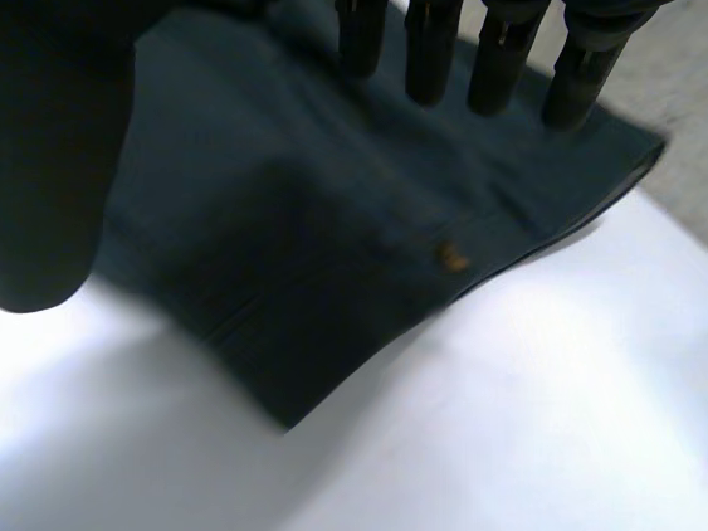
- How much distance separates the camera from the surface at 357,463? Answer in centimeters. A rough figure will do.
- Roughly 18 centimeters from the viewpoint.
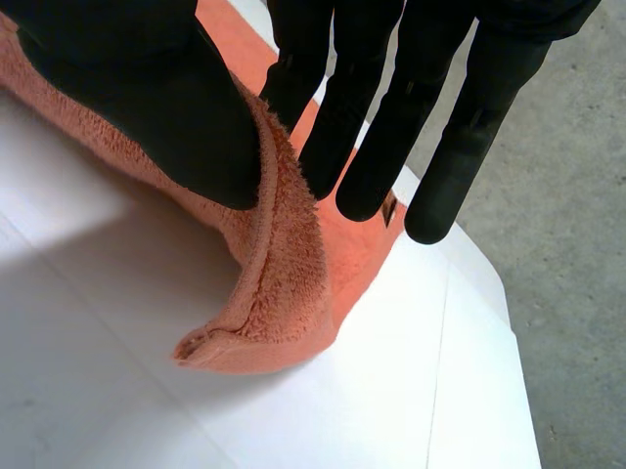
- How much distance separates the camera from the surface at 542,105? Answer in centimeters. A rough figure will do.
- Roughly 52 centimeters from the viewpoint.
